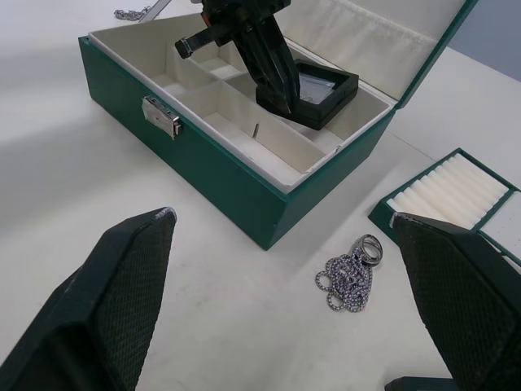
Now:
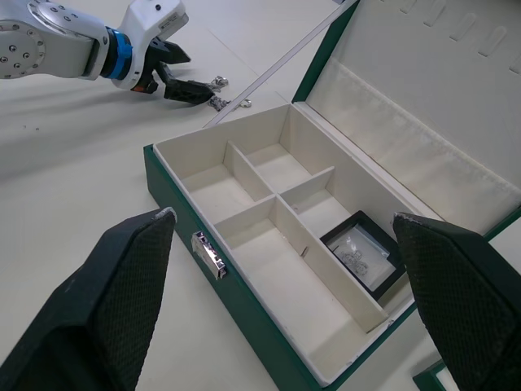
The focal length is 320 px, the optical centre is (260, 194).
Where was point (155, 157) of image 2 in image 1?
[92, 47]
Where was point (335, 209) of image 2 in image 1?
hidden
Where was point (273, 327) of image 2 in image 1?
[234, 157]
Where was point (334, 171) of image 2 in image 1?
hidden
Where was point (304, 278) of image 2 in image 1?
[259, 154]
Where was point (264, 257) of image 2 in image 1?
hidden
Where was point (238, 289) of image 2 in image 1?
[195, 140]
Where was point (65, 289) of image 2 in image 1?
on the gripper
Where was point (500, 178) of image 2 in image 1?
[414, 33]
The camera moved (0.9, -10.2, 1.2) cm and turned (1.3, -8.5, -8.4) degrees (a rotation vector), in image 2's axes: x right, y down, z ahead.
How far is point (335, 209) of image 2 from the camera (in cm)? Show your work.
Match in image 1: hidden, so can't triangulate
Estimated depth ≈ 33.8 cm
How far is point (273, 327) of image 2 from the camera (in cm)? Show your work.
Match in image 1: (234, 157)
Lens distortion: small
Corrected for the turn = (234, 157) rotated by (-1.3, 8.5, 8.4) degrees = (287, 164)
Shift in y = 164 - 327 = -163 px
Pixels from centre = 164 - 194 = -30 px
Depth = (focal length × move down - pixels from centre × move ahead) / shift = (320 × (-10.2) - (-30) × 1.2) / (-163) = (-3264 - (-36)) / (-163) = -3228 / (-163) = 19.8 cm
